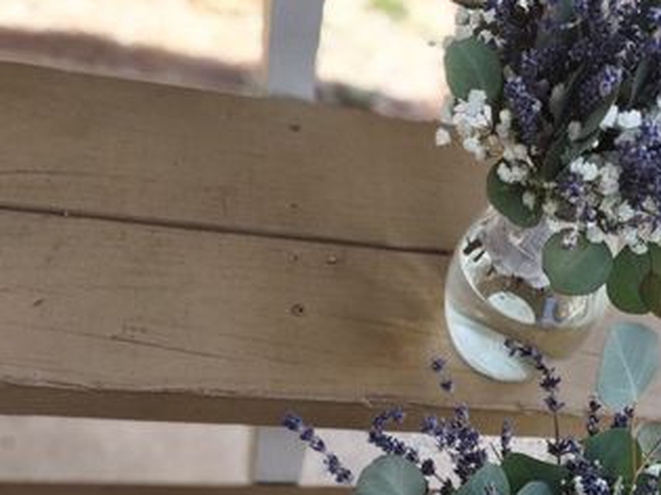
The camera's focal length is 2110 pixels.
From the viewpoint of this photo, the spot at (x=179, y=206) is one hundred seven centimetres away.
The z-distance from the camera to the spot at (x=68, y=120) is one hundred seven centimetres.
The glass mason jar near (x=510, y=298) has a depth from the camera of one hundred five centimetres.
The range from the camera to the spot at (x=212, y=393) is one hundred three centimetres.
